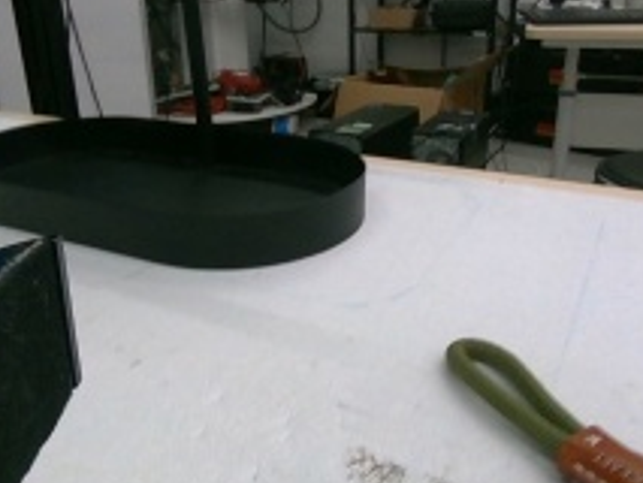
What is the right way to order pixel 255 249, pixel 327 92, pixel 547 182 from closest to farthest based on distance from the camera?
pixel 255 249, pixel 547 182, pixel 327 92

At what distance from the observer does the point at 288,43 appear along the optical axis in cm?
353.9

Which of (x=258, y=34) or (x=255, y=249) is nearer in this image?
(x=255, y=249)

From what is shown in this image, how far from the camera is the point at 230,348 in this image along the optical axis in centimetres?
26.6

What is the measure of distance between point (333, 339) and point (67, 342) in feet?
0.61

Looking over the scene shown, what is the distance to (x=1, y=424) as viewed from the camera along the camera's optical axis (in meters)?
0.07

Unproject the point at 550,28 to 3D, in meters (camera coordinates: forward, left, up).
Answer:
(1.419, -0.494, 0.459)

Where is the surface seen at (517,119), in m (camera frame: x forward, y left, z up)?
(2.844, -0.844, 0.528)

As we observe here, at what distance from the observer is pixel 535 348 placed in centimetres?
26.3

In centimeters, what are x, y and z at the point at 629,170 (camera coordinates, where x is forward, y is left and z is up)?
(111.7, -52.0, 12.0)

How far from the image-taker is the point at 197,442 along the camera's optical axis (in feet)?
0.70

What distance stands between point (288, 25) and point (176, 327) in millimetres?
3426

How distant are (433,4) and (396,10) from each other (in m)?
0.22

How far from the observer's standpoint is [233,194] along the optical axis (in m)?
0.43

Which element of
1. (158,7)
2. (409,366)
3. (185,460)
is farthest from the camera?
(158,7)

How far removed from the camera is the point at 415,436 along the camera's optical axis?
0.709 feet

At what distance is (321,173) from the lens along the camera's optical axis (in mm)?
446

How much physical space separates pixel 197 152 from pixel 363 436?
1.056 ft

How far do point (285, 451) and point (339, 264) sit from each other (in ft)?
0.46

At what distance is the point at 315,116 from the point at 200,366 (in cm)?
318.0

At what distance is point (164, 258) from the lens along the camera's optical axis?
13.29 inches

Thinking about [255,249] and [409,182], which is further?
[409,182]

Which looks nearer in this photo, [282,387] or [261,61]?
[282,387]
